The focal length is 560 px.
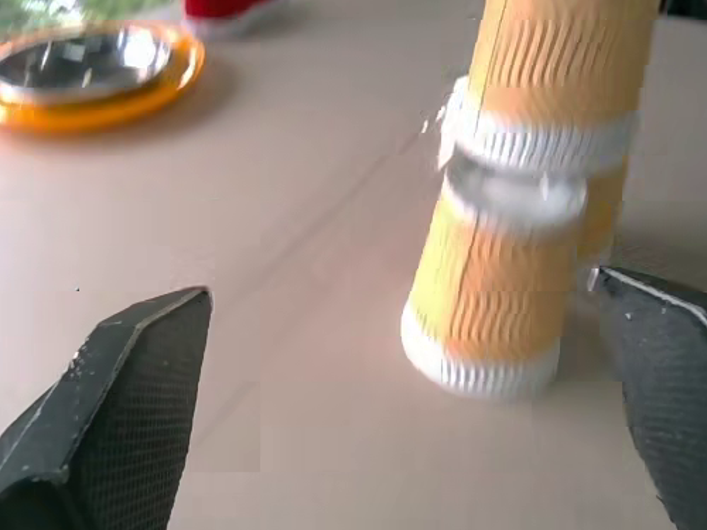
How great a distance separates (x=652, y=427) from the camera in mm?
83

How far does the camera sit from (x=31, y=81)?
0.437 metres

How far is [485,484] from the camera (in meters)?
0.205

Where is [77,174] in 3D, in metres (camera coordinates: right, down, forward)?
(-0.181, -0.059, 0.362)

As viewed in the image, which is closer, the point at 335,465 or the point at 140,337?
the point at 140,337

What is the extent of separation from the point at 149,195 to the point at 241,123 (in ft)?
0.339

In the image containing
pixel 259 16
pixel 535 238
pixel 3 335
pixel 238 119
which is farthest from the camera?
pixel 259 16

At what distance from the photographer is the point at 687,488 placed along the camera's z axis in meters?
0.074

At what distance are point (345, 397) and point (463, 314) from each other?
60mm

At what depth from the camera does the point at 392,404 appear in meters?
0.230

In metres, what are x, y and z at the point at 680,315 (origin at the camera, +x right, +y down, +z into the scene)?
(0.045, 0.007, 0.077)

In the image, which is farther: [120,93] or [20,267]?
[120,93]

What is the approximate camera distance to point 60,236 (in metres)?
0.313

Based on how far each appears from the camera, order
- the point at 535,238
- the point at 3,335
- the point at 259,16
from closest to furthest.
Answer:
1. the point at 535,238
2. the point at 3,335
3. the point at 259,16

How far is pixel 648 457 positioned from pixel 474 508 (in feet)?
0.420

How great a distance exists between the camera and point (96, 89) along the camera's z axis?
424mm

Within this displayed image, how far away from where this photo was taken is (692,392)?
74mm

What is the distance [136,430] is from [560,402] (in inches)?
7.91

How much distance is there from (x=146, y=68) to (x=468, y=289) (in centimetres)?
36.5

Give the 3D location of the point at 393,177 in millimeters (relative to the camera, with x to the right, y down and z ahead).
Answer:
(26, -57, 364)

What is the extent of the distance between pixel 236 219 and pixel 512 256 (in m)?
0.175

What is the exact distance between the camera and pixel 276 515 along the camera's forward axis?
194 mm

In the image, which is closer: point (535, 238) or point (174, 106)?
point (535, 238)
